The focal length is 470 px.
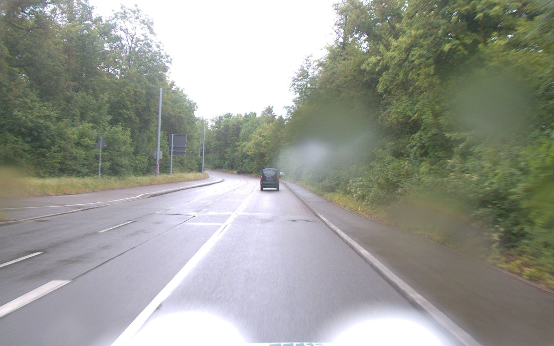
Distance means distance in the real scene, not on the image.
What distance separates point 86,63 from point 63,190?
72.0ft

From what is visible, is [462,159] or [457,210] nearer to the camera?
[457,210]

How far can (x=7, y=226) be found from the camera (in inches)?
501

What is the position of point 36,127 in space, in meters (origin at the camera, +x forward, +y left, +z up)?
(26.61, 13.99, 2.31)

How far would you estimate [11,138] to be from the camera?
24990 mm

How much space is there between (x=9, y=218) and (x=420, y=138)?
1362 cm

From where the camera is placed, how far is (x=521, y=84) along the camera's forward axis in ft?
34.5

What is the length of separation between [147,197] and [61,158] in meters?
5.53

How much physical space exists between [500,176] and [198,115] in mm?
72057

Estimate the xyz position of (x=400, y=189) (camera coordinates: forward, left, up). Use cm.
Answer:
(1470, -377, -59)

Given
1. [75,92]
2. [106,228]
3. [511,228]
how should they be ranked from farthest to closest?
[75,92], [106,228], [511,228]

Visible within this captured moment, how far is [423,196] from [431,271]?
5392 mm

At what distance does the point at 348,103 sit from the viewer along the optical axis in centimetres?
2956

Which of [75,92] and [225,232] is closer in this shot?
[225,232]

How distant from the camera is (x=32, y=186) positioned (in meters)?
22.2

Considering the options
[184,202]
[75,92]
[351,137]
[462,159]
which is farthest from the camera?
[75,92]

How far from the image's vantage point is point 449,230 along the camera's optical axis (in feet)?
34.9

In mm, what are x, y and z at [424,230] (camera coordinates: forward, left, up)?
(11549, -3556, -1418)

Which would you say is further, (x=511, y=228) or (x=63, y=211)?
(x=63, y=211)

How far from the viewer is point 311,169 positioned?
50400 millimetres

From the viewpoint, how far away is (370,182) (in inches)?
787

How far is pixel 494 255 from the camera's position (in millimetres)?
8314

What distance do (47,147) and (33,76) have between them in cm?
765
